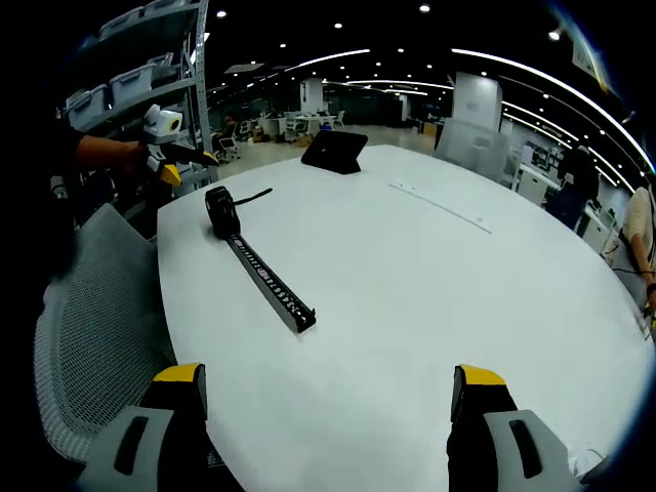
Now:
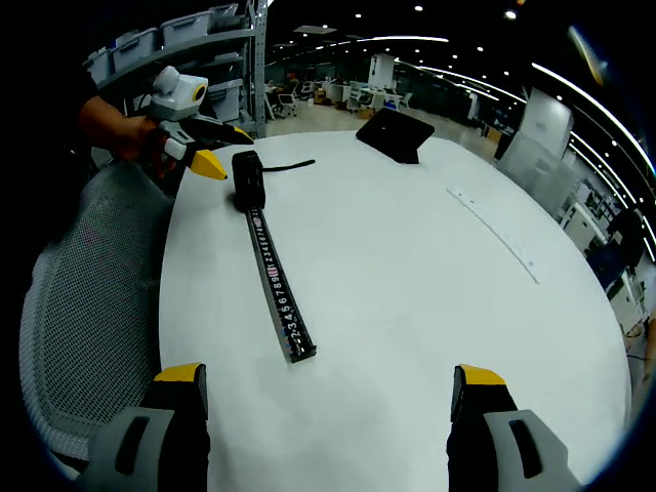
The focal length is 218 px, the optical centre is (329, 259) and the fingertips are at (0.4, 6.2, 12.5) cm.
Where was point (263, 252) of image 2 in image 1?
[251, 262]
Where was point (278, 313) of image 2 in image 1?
[277, 302]
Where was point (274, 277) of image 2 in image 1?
[265, 276]
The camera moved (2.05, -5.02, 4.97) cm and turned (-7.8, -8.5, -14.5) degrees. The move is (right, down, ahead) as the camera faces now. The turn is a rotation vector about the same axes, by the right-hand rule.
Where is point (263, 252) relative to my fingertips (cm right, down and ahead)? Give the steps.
Match in image 1: (251, 262)
Lens distortion: small
Without the rotation = (251, 262) rotated by (7.8, 8.5, 14.5) degrees = (290, 218)
Disparity in y = 218 - 252 = -34 px
Pixels from centre = 218 - 259 = -41 px
Depth = (focal length * move down - pixels from centre * move ahead) / disparity = (218 * (-5.02) - (-41) * 4.97) / (-34) = (-1094.36 - (-203.77)) / (-34) = -890.59 / (-34) = 26.2 cm
Right of the camera: about -8.2 cm
Down from the camera: about -0.9 cm
Offset = (right, down, depth) - fingertips = (-8.2, -0.9, 26.2) - (0.4, 6.2, 12.5) = (-8.6, -7.1, 13.7) cm
Would closing now pinch that exact spot? no
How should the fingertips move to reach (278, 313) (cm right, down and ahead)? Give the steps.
Match in image 1: (277, 302)
Lens distortion: small
Without the rotation = (277, 302) rotated by (7.8, 8.5, 14.5) degrees = (305, 262)
Disparity in y = 262 - 313 = -51 px
Pixels from centre = 262 - 259 = 3 px
Depth = (focal length * move down - pixels from centre * move ahead) / disparity = (218 * (-5.02) - 3 * 4.97) / (-51) = (-1094.36 - 14.91) / (-51) = -1109.27 / (-51) = 21.8 cm
Right of the camera: about -5.3 cm
Down from the camera: about 5.6 cm
Offset = (right, down, depth) - fingertips = (-5.3, 5.6, 21.8) - (0.4, 6.2, 12.5) = (-5.7, -0.6, 9.3) cm
Would closing now pinch that exact spot? no
